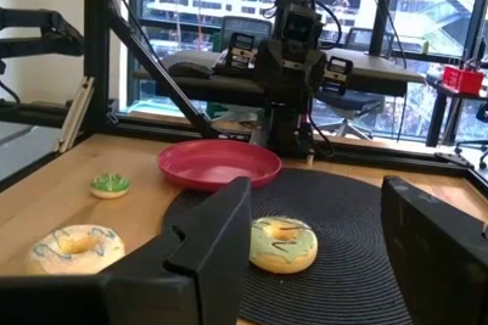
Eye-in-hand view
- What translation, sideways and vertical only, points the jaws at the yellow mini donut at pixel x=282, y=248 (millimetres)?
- Left 11 millimeters; down 214 millimeters.
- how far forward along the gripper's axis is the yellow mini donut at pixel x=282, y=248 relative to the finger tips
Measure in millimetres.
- 250 millimeters.
